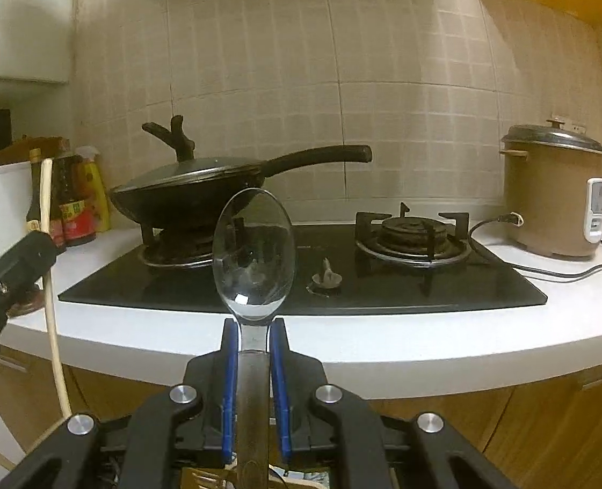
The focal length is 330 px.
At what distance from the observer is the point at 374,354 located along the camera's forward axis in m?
0.301

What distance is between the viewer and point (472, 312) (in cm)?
36.0

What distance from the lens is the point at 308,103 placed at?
0.785 m

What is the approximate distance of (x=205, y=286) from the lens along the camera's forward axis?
46.0 cm

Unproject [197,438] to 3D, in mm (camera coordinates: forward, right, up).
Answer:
(64, -22, -45)

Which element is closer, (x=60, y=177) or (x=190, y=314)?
(x=190, y=314)

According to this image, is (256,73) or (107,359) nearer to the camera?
(107,359)

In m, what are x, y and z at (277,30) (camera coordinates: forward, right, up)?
(0.728, -0.042, 0.554)

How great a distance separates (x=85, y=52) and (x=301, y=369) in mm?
1138

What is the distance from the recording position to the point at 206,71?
0.769m

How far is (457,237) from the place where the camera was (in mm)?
571

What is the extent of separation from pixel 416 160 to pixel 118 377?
2.614 ft

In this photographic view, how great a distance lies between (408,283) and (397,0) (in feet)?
2.439

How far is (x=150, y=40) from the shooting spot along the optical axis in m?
0.743

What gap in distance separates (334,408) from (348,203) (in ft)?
2.586

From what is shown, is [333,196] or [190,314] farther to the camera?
[333,196]

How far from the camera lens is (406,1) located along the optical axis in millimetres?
675

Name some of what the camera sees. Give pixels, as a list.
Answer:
- metal spoon [254, 254]
- chopstick [46, 202]
